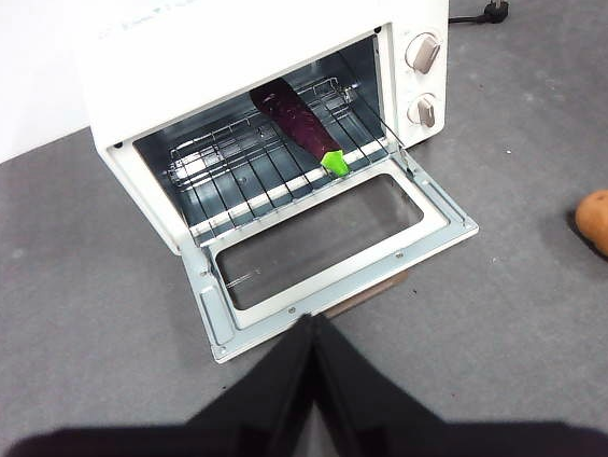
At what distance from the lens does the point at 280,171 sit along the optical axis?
607mm

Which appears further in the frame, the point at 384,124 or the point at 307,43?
the point at 384,124

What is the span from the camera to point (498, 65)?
69.2cm

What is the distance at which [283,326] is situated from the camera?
47.1 cm

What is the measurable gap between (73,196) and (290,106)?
1.220 feet

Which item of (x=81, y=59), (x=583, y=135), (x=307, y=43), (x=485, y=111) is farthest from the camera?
(x=485, y=111)

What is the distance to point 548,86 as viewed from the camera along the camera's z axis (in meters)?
0.647

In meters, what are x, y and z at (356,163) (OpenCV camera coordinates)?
(0.063, -0.078, 0.584)

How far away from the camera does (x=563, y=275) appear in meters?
0.489

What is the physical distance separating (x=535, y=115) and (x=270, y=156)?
1.121 ft

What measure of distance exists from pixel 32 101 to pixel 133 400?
507mm

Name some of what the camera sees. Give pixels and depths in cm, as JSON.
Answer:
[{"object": "eggplant", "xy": [295, 126], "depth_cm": 53.7}, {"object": "dropped door", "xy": [326, 247], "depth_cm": 57.2}, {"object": "oven", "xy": [282, 69], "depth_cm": 44.7}]

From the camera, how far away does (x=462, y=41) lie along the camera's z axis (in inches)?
29.18

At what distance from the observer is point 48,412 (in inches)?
20.43

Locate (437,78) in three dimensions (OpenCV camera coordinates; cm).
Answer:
(14.6, -16.4, 53.3)

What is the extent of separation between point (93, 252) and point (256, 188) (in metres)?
0.235

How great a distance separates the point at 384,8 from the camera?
0.462 metres

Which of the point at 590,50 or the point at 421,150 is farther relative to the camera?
the point at 590,50
